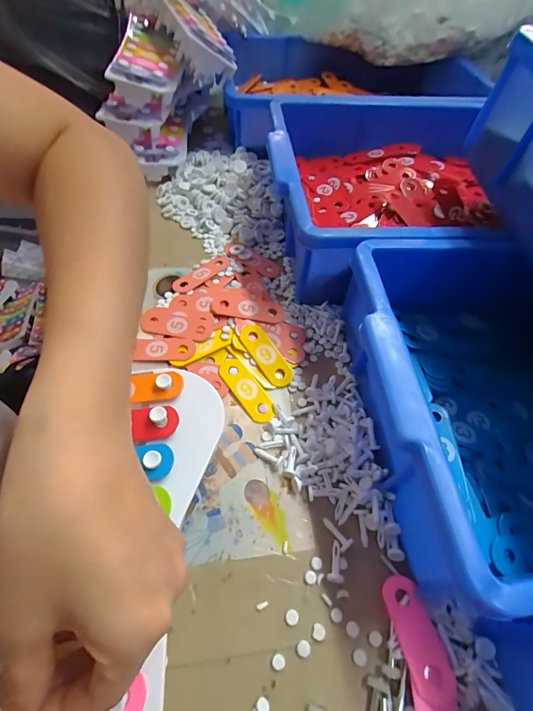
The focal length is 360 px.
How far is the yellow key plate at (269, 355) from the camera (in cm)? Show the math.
Edges: (243, 326), (288, 385)
True size ≈ 6.7 cm
Size in pixels = √((288 − 243)² + (385 − 326)²) = 74 px
Depth = focal length × true size / size in pixels = 360 × 6.7 / 74 = 32.6 cm
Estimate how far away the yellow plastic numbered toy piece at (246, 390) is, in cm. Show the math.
Edges: (224, 360), (270, 420)
True size ≈ 6.4 cm
Size in pixels = √((270 − 224)² + (420 − 360)²) = 76 px
Depth = focal length × true size / size in pixels = 360 × 6.4 / 76 = 30.3 cm
